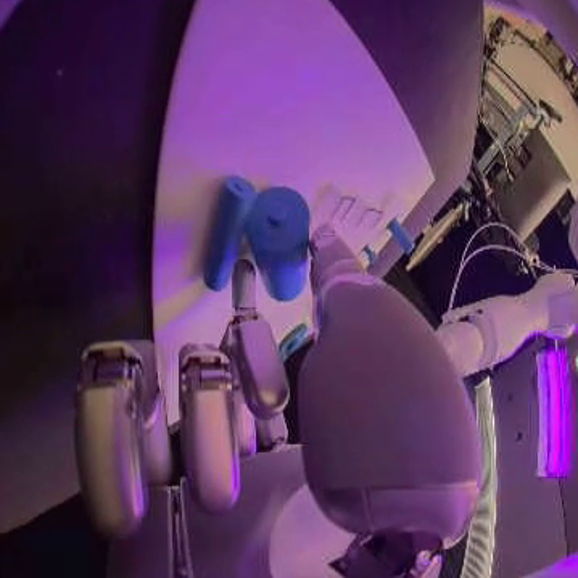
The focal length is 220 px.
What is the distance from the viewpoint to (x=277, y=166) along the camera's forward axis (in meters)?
0.109

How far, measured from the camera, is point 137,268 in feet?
0.309

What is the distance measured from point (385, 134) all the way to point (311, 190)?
0.073 metres

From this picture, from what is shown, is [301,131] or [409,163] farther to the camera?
[409,163]

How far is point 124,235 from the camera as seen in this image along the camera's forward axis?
0.079 meters

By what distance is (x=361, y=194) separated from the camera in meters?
0.183

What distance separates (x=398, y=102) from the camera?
4.99 inches

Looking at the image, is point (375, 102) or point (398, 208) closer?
point (375, 102)

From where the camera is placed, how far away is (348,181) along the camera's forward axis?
0.159 meters

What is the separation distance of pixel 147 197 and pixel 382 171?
184mm

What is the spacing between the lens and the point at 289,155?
109 millimetres

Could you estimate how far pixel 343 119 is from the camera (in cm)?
11.3

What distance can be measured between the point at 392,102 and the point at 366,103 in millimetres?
30

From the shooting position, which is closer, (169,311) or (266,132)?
(266,132)

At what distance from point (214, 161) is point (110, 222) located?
4.9 cm

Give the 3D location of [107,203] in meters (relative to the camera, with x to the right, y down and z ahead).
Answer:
(-0.070, -0.029, 0.065)

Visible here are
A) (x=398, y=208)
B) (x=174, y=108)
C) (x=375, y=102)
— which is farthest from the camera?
(x=398, y=208)

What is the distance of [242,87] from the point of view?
7.1 cm

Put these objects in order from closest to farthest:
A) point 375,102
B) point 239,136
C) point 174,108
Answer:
point 174,108 → point 239,136 → point 375,102

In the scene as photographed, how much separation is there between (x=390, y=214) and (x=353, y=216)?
0.141 m

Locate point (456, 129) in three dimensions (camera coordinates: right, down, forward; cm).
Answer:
(22.8, -18.6, 22.2)

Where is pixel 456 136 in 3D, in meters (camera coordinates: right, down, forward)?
(0.241, -0.188, 0.236)
